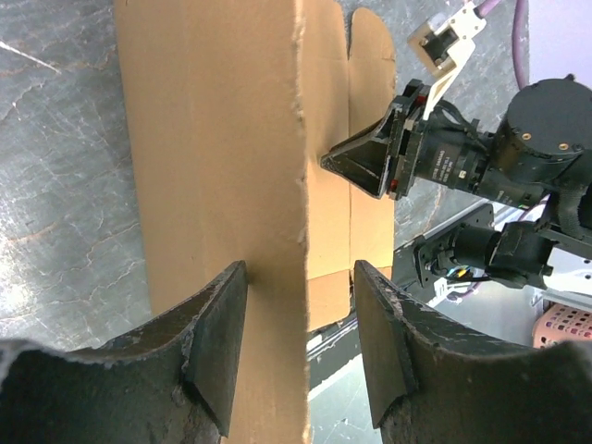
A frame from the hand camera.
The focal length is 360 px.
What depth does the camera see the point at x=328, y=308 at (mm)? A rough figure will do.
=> Around 452mm.
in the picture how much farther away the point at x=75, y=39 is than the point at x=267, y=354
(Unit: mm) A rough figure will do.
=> Around 112mm.
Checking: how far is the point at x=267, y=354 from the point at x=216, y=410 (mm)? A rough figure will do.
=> Around 63mm.
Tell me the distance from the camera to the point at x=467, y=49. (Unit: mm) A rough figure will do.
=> Around 273mm.
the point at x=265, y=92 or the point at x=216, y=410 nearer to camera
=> The point at x=216, y=410.
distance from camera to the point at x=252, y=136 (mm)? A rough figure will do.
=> Around 149mm.
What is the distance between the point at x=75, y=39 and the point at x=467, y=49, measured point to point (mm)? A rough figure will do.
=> Around 298mm.
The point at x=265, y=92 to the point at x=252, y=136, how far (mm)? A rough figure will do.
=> Around 19mm.
